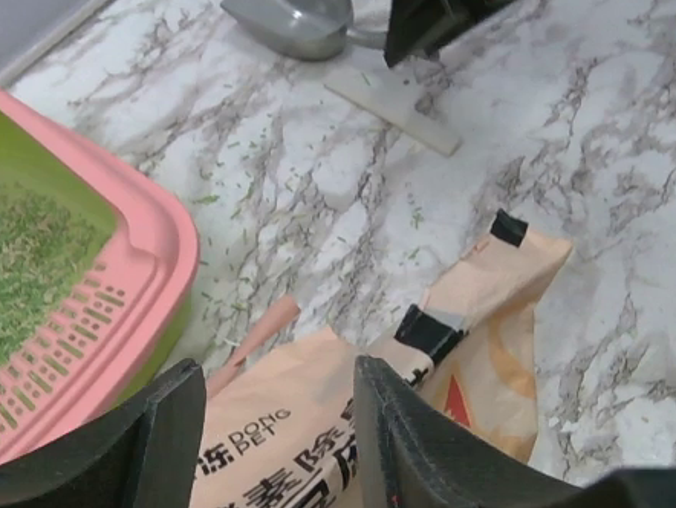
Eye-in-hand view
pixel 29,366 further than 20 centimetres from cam yes
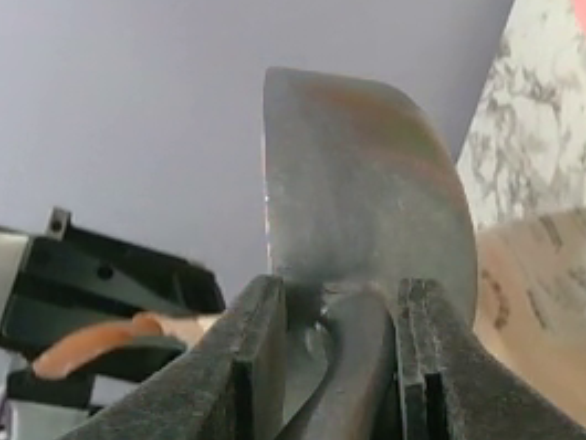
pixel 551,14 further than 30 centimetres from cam yes
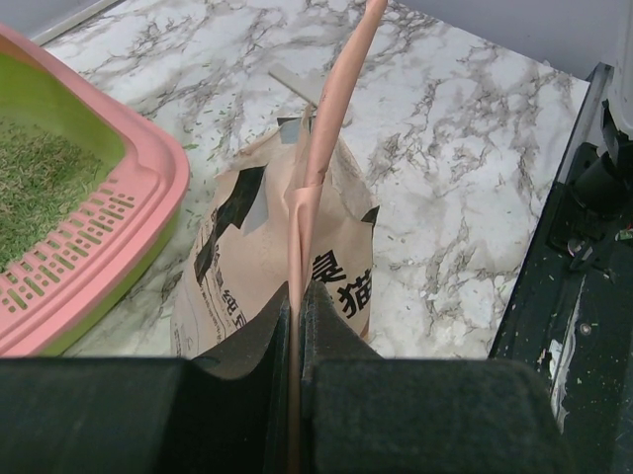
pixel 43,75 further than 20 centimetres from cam yes
